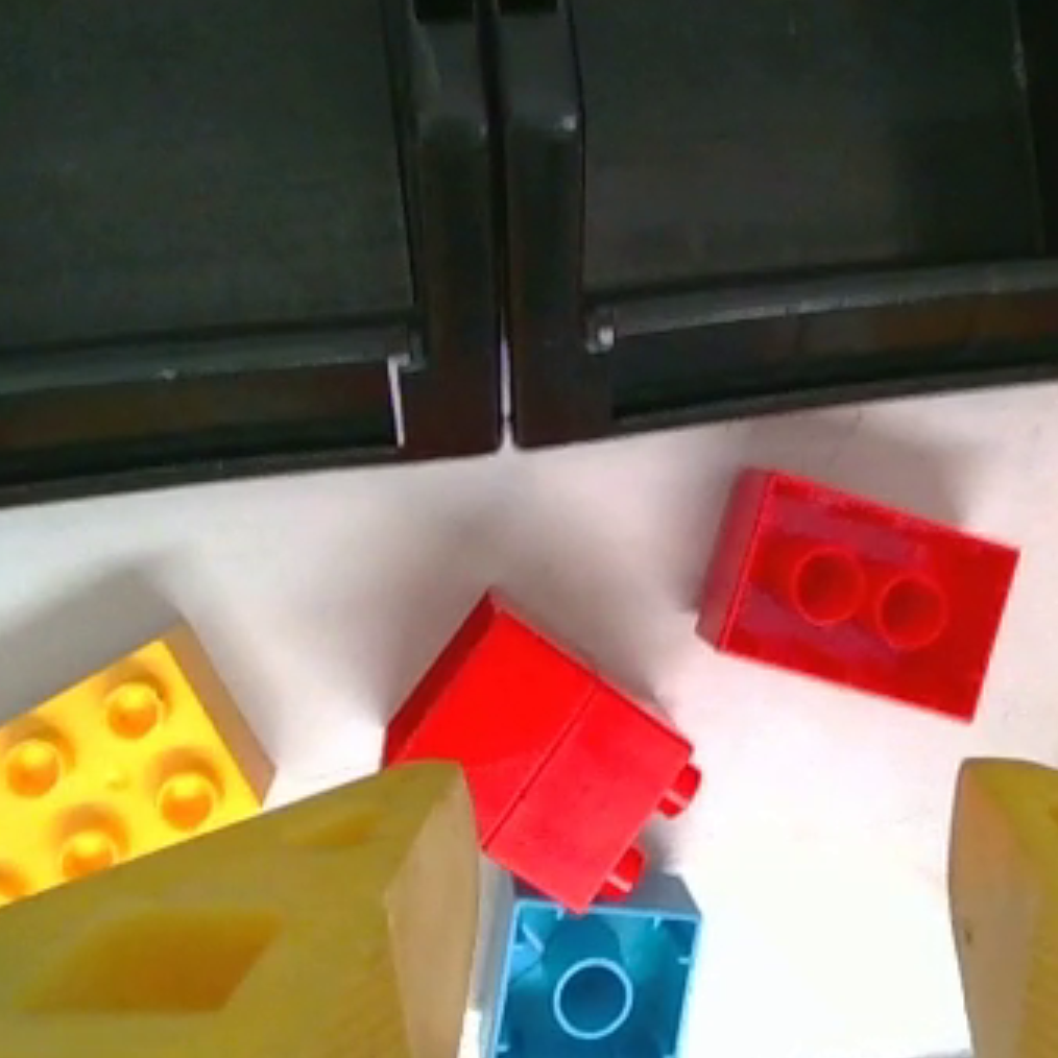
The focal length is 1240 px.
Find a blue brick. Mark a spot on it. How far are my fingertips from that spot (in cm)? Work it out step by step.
Where the fingertips would meet: at (711, 825), depth ≈ 9.4 cm
Blue brick: at (596, 996), depth ≈ 20.1 cm
Forward = object depth - fingertip depth = 20.1 - 9.4 = 10.7 cm
Right of the fingertips ≈ -1.7 cm
Down from the fingertips ≈ 6.9 cm
Total distance = √(forward² + right² + down²) = √(10.7² + (-1.7)² + 6.9²) = 12.8 cm
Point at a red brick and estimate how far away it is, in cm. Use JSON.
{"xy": [856, 593], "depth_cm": 21.1}
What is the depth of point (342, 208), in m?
0.213
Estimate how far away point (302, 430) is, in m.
0.181
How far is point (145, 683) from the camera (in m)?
0.188
